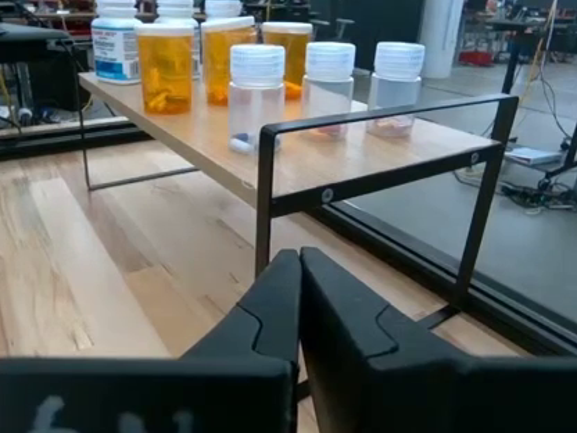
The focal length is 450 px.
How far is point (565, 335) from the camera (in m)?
0.33
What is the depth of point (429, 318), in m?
0.36
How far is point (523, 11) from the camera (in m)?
2.08
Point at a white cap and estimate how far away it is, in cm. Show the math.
Position in the image: (257, 58)
Opposite edges: (230, 65), (285, 65)
Size in the image = 285 − 230 = 55 px
Actual size ≈ 3.2 cm
Distance = focal length × actual size ÷ size in the image = 450 × 3.2 ÷ 55 = 26.2 cm
